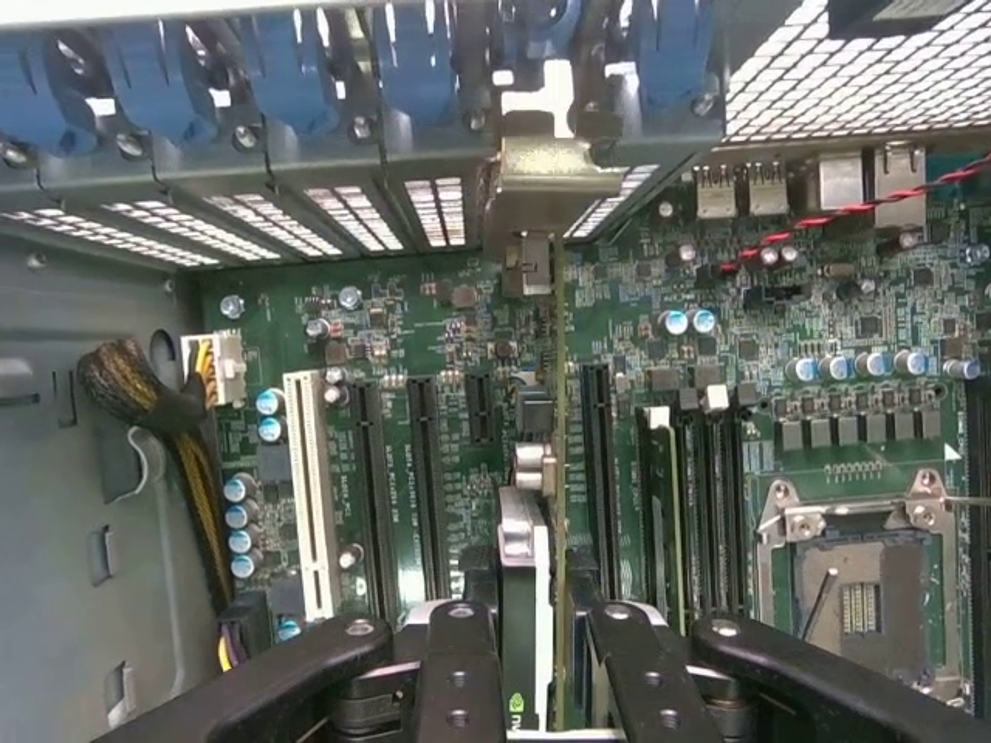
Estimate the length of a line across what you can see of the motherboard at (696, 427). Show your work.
True size ≈ 26.6 cm
Opposite edges: (246, 406), (966, 440)
Apparent size = sqrt((966 - 246)^2 + (440 - 406)^2) = 721 px
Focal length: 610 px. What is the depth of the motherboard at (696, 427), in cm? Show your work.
Distance from the camera = focal length * true size / apparent size = 610 * 26.6 / 721 = 22.5 cm
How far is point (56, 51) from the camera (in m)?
0.093
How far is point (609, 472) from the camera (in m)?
0.216
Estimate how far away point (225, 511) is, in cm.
21.4
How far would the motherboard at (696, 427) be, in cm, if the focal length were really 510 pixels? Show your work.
Distance from the camera = focal length * true size / apparent size = 510 * 26.6 / 721 = 18.8 cm
